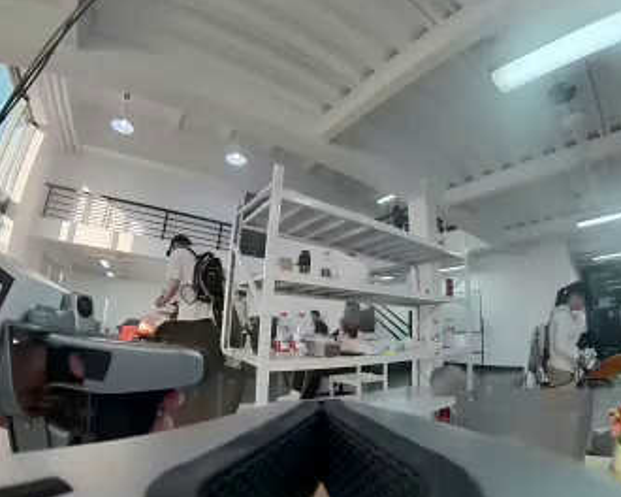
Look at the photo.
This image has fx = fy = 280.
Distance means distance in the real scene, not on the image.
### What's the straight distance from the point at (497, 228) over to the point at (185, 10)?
Straight line: 525cm.

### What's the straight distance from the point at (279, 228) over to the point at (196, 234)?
Straight line: 616cm.

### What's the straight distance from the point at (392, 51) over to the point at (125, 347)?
Straight line: 226cm.

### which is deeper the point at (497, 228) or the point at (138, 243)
the point at (138, 243)

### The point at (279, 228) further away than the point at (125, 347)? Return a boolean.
True

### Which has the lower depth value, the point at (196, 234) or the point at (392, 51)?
Closer: the point at (392, 51)

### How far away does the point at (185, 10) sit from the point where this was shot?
147cm, roughly.

